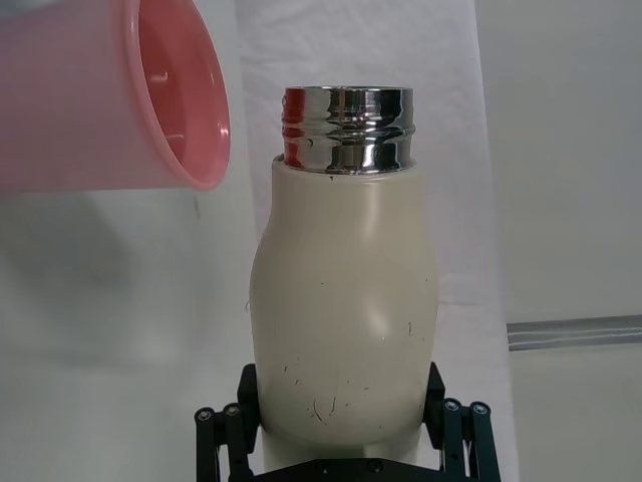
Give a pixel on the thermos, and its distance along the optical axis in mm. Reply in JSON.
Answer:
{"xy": [343, 302], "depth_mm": 114}

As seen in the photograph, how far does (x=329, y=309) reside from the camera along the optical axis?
11.5cm

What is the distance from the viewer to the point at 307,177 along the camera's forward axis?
4.26 inches

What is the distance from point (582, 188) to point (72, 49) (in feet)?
2.534

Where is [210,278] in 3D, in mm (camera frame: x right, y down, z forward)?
(-89, 24, 301)

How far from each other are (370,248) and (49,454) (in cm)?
14.5

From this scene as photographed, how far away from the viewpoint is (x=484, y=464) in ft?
0.420

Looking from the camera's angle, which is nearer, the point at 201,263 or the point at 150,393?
the point at 150,393

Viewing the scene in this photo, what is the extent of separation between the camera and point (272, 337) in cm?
12.8

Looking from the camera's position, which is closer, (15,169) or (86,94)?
(86,94)

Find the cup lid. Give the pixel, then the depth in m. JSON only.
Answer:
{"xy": [111, 95], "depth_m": 0.106}

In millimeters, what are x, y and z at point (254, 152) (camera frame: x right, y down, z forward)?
(-85, -113, 467)

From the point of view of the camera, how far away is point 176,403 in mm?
239

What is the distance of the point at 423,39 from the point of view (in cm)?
52.1

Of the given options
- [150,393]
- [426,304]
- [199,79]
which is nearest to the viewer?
[426,304]

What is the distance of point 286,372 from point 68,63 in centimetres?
10.9

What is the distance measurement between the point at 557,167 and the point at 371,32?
405 mm

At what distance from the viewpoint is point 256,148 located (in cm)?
49.6

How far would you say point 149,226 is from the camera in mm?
225
